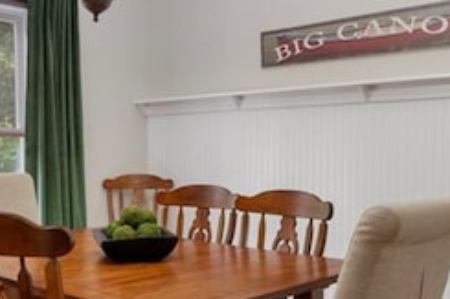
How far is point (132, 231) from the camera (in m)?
2.023
